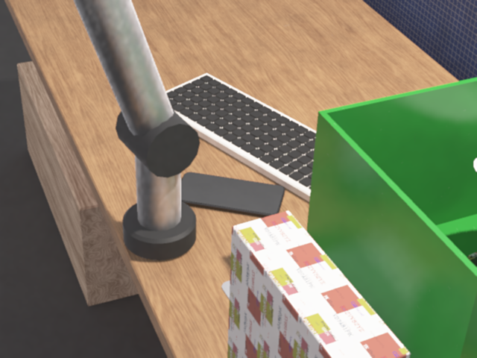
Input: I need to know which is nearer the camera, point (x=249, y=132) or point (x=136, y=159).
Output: point (x=136, y=159)
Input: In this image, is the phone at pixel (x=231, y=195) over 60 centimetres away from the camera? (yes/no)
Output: Yes
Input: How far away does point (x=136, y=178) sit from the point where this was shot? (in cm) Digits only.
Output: 108.7
